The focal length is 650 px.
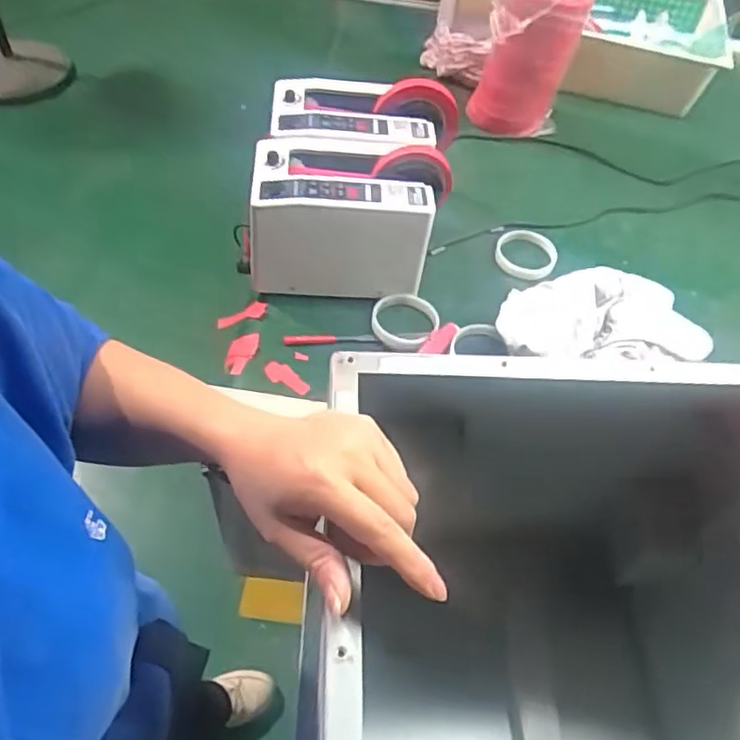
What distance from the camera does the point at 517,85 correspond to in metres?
0.945

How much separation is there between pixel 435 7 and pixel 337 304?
828 millimetres

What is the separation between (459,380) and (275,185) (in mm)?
431

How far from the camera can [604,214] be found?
0.980m

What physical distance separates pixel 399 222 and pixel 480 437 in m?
0.361

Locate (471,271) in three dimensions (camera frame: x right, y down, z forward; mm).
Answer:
(140, -137, 897)

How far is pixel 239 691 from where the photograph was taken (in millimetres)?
1182

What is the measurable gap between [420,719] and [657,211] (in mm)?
811

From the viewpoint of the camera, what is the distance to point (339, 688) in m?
0.288

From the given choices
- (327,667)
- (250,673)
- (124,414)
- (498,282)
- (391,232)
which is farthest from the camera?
(250,673)

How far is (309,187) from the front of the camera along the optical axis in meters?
0.740

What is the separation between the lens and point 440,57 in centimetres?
119.5

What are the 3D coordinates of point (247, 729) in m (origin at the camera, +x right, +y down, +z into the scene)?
(-0.218, 0.640, 1.153)

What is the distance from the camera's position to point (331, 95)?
85.9 cm

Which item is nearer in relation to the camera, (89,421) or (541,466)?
(89,421)

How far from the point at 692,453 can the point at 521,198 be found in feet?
2.169

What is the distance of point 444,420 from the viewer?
0.445m

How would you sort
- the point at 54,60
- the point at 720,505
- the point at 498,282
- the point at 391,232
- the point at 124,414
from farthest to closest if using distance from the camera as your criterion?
the point at 54,60 > the point at 498,282 > the point at 391,232 > the point at 720,505 > the point at 124,414

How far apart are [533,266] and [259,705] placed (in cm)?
90.6

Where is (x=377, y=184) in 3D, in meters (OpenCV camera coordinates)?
(0.009, -0.215, 0.751)

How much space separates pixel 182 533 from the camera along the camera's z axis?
1.497 m

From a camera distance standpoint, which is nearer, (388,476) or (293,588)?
(388,476)

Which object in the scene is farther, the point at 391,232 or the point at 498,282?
the point at 498,282
